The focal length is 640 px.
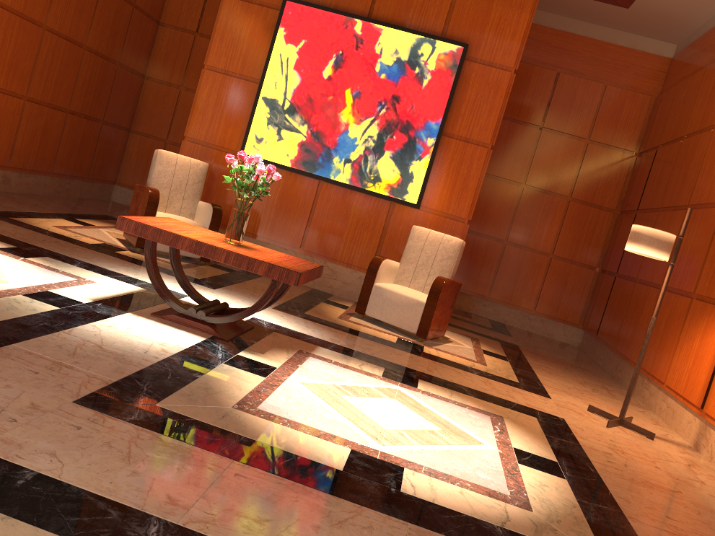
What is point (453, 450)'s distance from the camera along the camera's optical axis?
313cm

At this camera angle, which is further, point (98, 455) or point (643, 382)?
point (643, 382)

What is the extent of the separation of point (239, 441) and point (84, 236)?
4.03 metres

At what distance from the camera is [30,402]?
231 centimetres

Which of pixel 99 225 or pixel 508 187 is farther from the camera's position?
pixel 508 187

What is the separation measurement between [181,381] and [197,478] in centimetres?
89

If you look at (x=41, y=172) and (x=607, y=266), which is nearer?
(x=41, y=172)

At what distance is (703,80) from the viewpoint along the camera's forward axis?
6.66m

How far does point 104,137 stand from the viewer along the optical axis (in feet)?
28.5

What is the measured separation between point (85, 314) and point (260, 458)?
165 cm

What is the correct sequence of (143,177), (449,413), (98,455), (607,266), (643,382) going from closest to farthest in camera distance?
(98,455)
(449,413)
(643,382)
(607,266)
(143,177)

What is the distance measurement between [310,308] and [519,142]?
4.38 meters

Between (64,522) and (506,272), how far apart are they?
24.8 feet

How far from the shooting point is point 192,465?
7.23ft

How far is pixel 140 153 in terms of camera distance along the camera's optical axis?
928 cm

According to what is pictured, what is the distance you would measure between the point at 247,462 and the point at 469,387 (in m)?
2.46

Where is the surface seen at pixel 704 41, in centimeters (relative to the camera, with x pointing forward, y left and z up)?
(712, -392, 256)

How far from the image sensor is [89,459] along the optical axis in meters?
2.04

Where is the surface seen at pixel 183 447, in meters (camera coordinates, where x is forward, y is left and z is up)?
(2.31, 0.62, -0.64)

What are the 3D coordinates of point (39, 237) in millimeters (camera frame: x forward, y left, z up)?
(5209, 2593, 248)

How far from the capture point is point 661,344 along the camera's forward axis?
5.75 meters

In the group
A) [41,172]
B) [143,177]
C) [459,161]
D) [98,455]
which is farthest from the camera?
[143,177]

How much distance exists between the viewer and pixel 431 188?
6.59 m
